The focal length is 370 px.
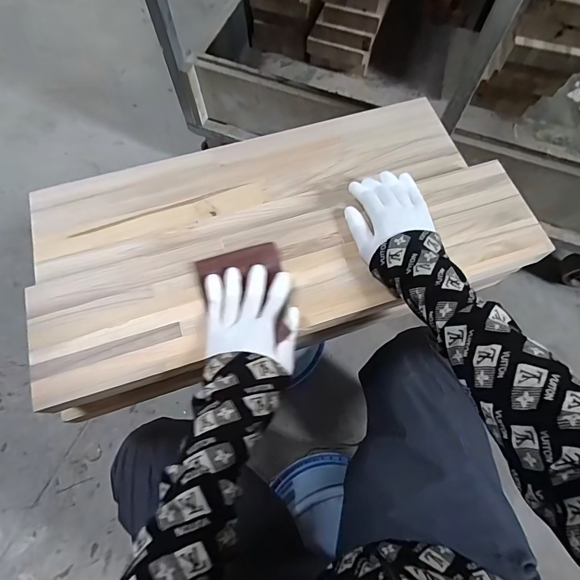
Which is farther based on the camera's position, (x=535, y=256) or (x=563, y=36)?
(x=563, y=36)

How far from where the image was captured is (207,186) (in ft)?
1.793

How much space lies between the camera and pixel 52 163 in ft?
3.749

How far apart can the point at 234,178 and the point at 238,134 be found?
46.0 cm

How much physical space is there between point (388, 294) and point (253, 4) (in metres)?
0.854

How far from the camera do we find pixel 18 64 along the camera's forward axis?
1352 mm

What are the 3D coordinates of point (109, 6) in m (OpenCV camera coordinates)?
(-0.712, -1.118, 1.453)

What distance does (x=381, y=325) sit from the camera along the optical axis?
900 millimetres

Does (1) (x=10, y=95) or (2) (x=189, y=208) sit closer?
(2) (x=189, y=208)

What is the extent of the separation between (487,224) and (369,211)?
0.159 metres

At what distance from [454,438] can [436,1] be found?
1.136m

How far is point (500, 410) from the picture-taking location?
30.9 cm

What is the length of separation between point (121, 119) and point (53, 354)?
105.3 centimetres

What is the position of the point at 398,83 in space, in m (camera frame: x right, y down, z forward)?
(0.286, -0.546, 0.973)

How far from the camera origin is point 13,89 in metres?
1.286

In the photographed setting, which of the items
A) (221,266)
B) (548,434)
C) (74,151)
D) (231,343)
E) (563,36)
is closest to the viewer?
(548,434)

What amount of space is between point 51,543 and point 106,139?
1088mm

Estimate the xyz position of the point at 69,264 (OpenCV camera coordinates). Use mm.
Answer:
(-295, -34, 491)

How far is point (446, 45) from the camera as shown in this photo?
1.009 m

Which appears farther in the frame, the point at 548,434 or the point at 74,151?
the point at 74,151

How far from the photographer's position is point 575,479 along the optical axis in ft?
0.865

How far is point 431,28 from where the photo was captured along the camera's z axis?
3.425 ft

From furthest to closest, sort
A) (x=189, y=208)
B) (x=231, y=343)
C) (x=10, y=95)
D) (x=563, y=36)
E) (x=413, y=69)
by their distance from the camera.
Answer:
(x=10, y=95) → (x=413, y=69) → (x=563, y=36) → (x=189, y=208) → (x=231, y=343)
